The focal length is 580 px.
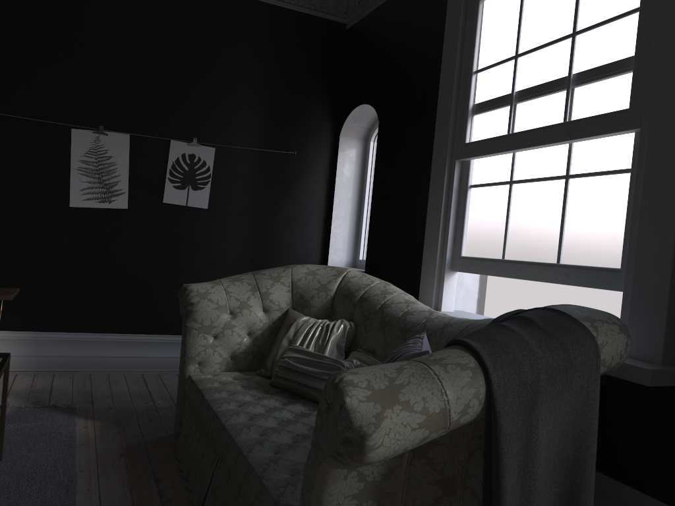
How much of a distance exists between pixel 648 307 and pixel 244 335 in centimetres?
230

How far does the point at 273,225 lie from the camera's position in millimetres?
5703

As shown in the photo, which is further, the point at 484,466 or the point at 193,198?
the point at 193,198

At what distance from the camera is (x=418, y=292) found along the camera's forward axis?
4.28 metres

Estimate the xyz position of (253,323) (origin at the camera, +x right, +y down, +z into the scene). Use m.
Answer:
(-0.54, 0.38, 3.73)

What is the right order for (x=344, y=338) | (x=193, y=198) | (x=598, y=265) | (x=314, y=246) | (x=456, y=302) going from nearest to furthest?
(x=598, y=265), (x=344, y=338), (x=456, y=302), (x=193, y=198), (x=314, y=246)

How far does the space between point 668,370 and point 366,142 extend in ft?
13.7

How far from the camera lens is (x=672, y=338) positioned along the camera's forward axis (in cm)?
236

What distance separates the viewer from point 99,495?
2738 millimetres

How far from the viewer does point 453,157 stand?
381cm

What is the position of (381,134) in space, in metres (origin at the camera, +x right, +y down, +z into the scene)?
(0.38, -1.12, 5.00)

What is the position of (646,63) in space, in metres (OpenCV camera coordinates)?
(1.34, -0.87, 2.54)

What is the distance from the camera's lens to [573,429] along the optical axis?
5.24 ft

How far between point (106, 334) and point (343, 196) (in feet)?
8.45

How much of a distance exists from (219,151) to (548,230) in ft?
11.0

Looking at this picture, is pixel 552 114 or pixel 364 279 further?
pixel 364 279

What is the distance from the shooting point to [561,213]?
301 centimetres

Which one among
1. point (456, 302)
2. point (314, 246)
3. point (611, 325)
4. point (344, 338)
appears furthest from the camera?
point (314, 246)

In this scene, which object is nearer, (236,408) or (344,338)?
(236,408)

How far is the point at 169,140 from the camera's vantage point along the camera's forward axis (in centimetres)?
526

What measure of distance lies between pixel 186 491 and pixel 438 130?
2.70 meters

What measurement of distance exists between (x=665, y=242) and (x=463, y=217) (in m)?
1.50

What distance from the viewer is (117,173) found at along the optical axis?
5101mm
